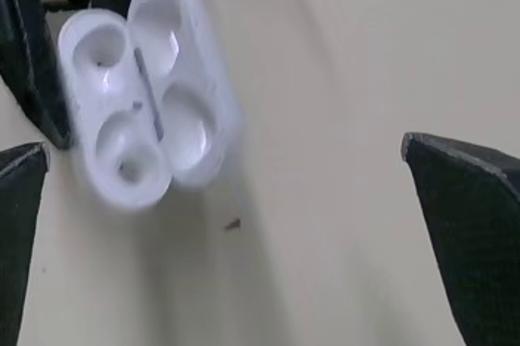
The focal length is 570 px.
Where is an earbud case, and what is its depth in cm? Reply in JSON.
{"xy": [155, 113], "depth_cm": 14.8}
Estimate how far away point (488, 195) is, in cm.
7.8
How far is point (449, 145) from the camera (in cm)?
9.3
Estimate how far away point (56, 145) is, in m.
0.152
